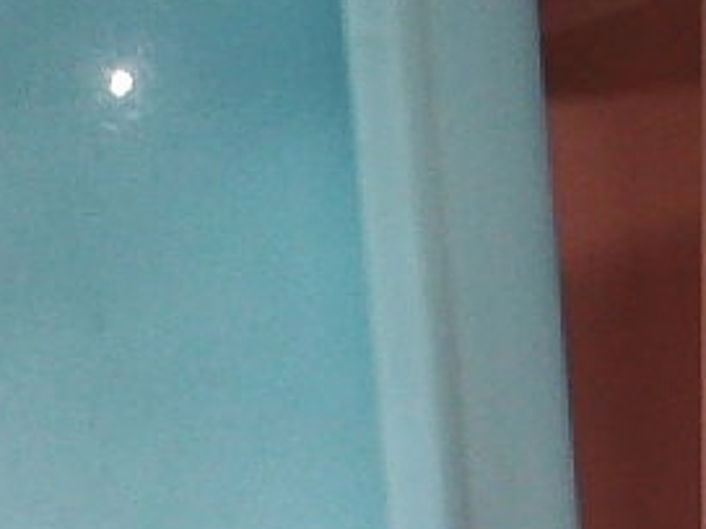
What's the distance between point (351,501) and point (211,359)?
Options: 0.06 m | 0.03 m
0.03 m
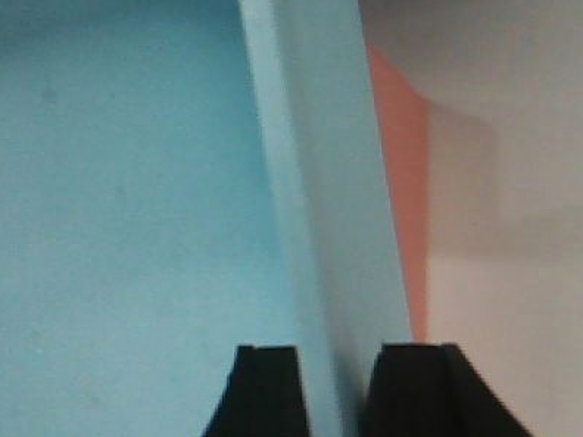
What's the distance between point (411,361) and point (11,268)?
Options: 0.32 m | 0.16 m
0.16 m
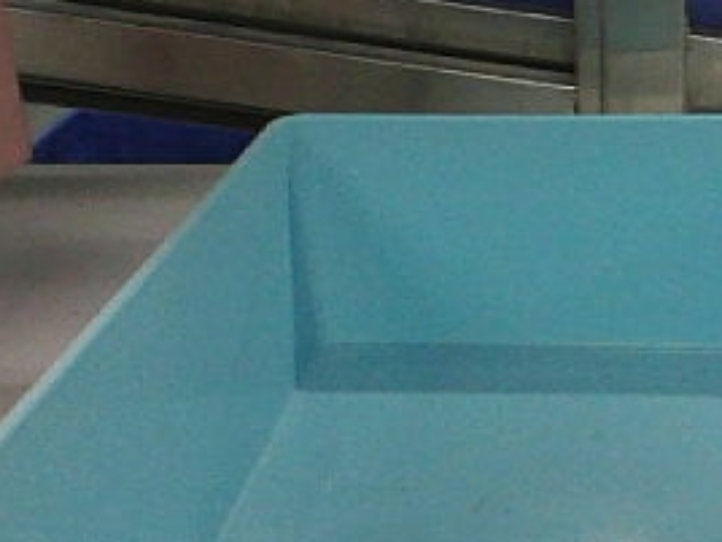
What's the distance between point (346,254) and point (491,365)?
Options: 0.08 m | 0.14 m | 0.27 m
0.08 m
